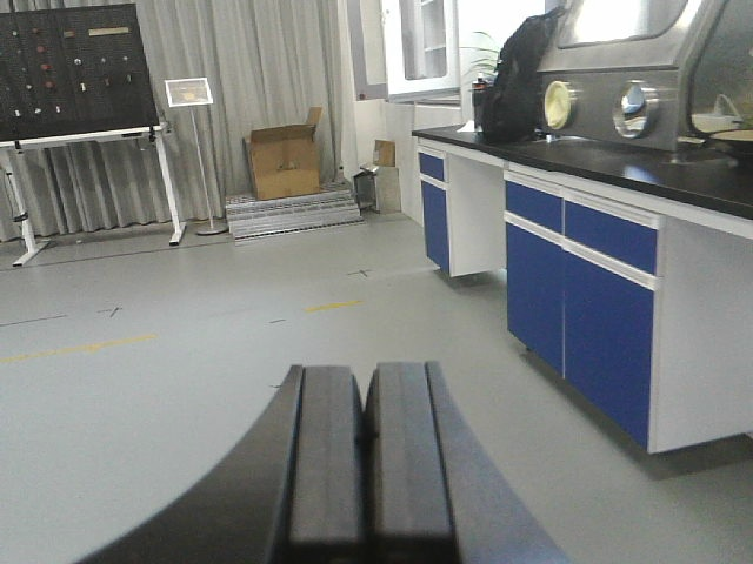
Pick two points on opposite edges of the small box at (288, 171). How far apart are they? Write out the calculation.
Real span ~ 50.9 cm
Edges: (283, 127), (291, 195)
Apparent span = sqrt((291 - 283)**2 + (195 - 127)**2) = 68 px
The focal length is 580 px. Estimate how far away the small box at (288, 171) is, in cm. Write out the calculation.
Distance = focal length * real span / apparent span = 580 * 50.9 / 68 = 434.1 cm
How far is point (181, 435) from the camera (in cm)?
182.6
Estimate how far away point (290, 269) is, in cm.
338.1
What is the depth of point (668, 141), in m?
1.448
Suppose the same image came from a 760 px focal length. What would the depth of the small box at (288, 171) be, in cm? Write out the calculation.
Distance = focal length * real span / apparent span = 760 * 50.9 / 68 = 568.9 cm
